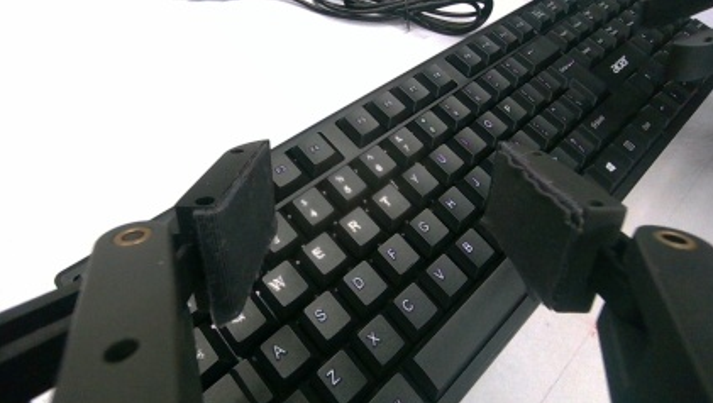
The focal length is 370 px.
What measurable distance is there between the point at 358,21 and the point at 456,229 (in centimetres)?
17.0

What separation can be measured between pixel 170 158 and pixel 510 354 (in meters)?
0.181

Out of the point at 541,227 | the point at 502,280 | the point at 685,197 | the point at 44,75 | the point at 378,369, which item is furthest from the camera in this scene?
the point at 685,197

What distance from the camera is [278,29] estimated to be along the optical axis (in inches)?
9.31

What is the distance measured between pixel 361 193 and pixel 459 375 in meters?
0.081

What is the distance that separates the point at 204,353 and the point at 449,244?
103 mm

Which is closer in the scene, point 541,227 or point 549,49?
point 541,227

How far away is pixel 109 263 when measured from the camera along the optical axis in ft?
0.222

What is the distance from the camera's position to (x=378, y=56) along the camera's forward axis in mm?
238

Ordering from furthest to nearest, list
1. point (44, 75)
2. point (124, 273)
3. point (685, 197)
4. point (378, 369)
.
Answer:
point (685, 197) > point (44, 75) > point (378, 369) > point (124, 273)

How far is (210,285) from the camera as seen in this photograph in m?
0.082

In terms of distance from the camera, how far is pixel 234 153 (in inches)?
4.06

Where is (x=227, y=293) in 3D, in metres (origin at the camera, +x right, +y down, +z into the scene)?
(-0.029, 0.021, 0.083)

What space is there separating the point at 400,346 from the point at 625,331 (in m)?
0.081

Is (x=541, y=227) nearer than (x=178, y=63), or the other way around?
(x=541, y=227)

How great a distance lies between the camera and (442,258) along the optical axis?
152 millimetres

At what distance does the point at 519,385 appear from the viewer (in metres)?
0.151

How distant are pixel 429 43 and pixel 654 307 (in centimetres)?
23.2

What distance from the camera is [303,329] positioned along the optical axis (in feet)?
0.438

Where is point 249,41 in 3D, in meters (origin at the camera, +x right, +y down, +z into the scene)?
(-0.066, -0.099, 0.227)

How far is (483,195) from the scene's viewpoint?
0.169 metres

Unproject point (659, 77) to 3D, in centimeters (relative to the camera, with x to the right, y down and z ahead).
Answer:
(20.2, -8.3, 24.3)

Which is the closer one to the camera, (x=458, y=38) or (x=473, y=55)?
(x=473, y=55)
